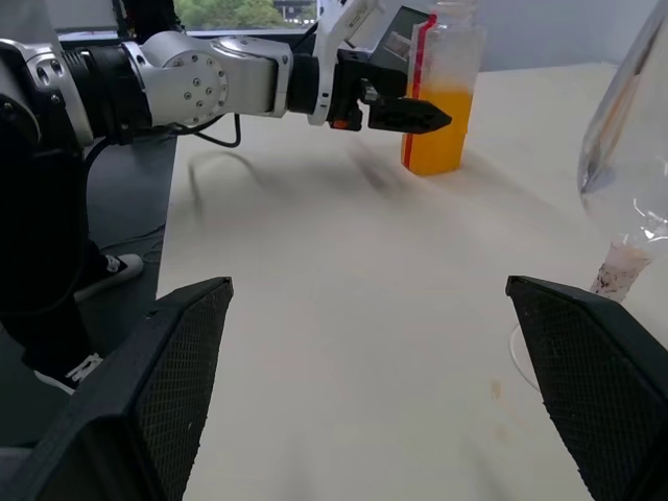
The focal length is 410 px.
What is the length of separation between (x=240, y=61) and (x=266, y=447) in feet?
0.921

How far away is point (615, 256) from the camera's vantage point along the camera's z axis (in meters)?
0.189

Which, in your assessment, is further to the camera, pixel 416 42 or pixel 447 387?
pixel 416 42

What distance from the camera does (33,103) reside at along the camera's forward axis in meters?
0.278

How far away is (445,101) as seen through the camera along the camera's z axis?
1.259ft

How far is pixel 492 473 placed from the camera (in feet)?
0.628

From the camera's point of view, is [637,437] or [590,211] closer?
[637,437]

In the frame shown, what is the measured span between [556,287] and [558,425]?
0.093 ft

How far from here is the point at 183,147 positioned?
49.5cm

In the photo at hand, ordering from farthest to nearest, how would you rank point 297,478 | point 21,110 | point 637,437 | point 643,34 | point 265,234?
point 265,234
point 21,110
point 297,478
point 643,34
point 637,437

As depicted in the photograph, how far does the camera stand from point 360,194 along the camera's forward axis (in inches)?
15.97

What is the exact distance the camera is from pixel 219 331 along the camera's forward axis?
0.310ft

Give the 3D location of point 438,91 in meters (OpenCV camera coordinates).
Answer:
(0.101, -0.147, 0.375)

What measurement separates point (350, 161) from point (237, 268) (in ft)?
0.698

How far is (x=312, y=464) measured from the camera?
0.194m

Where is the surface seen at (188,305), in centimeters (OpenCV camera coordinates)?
(-2.7, 1.0, 7.8)

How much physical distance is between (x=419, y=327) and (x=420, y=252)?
0.269ft

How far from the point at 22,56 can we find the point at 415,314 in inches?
12.24

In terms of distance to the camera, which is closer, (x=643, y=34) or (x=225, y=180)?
(x=643, y=34)

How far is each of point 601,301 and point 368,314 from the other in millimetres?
200

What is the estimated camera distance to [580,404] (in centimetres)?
7.5

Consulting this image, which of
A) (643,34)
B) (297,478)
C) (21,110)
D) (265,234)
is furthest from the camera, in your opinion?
(265,234)

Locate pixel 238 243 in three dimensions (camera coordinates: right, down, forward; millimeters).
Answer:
(-75, -6, 341)
